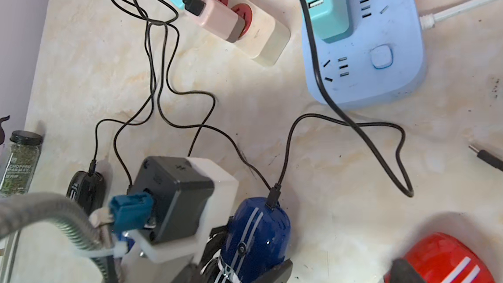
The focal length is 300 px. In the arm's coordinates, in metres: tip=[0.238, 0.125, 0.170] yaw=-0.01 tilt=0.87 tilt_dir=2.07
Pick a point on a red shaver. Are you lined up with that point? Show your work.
Red shaver: pixel (454, 281)
Going straight down, the gripper lands at: (401, 233)
Offset right in the image ≈ 0.035 m
Offset up in the image ≈ -0.022 m
Image right, in the arm's axes = (cos(yaw), sin(yaw)) = (cos(-0.01), sin(-0.01)) = (1.000, -0.010)
Image up, in the arm's axes = (-sin(yaw), cos(yaw)) = (0.010, 1.000)
Move = offset right × image right + offset up × image up = 0.035 × (1.000, -0.010) + (-0.022) × (0.010, 1.000) = (0.035, -0.022) m
Goal = tip + move = (0.238, 0.125) + (0.035, -0.022) = (0.273, 0.103) m
Length of the move = √(0.035² + (-0.022)²) = 0.041 m
Lined up (within 0.02 m)? 0.041 ≥ 0.02, so no
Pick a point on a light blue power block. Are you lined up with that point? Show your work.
Light blue power block: pixel (377, 58)
Going straight down, the gripper lands at: (401, 233)
Offset right in the image ≈ 0.001 m
Offset up in the image ≈ 0.122 m
Image right, in the arm's axes = (cos(yaw), sin(yaw)) = (cos(-0.01), sin(-0.01)) = (1.000, -0.010)
Image up, in the arm's axes = (-sin(yaw), cos(yaw)) = (0.010, 1.000)
Move = offset right × image right + offset up × image up = 0.001 × (1.000, -0.010) + 0.122 × (0.010, 1.000) = (0.002, 0.122) m
Goal = tip + move = (0.238, 0.125) + (0.002, 0.122) = (0.240, 0.247) m
Length of the move = √(0.002² + 0.122²) = 0.122 m
Lined up (within 0.02 m)? 0.122 ≥ 0.02, so no
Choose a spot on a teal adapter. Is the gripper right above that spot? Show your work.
Teal adapter: pixel (326, 0)
Going straight down, the gripper lands at: (401, 233)
Offset right in the image ≈ -0.023 m
Offset up in the image ≈ 0.151 m
Image right, in the arm's axes = (cos(yaw), sin(yaw)) = (cos(-0.01), sin(-0.01)) = (1.000, -0.010)
Image up, in the arm's axes = (-sin(yaw), cos(yaw)) = (0.010, 1.000)
Move = offset right × image right + offset up × image up = -0.023 × (1.000, -0.010) + 0.151 × (0.010, 1.000) = (-0.021, 0.151) m
Goal = tip + move = (0.238, 0.125) + (-0.021, 0.151) = (0.217, 0.276) m
Length of the move = √((-0.021)² + 0.151²) = 0.152 m
Lined up (within 0.02 m)? 0.152 ≥ 0.02, so no
